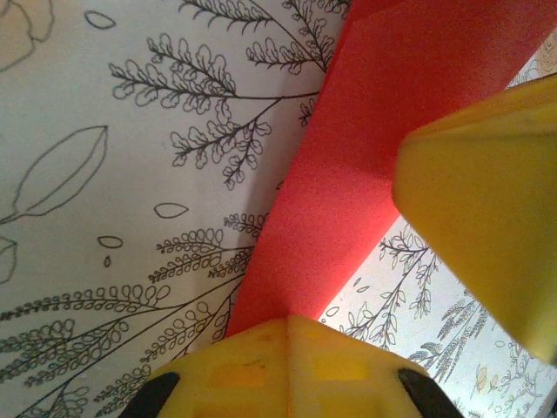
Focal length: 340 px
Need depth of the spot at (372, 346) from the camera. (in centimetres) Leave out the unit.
7
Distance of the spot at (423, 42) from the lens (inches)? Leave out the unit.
4
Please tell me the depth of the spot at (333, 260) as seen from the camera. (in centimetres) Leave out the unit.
10
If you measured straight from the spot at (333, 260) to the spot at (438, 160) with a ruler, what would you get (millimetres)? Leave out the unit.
45
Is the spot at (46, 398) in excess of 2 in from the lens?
Yes
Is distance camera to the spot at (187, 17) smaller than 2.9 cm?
No
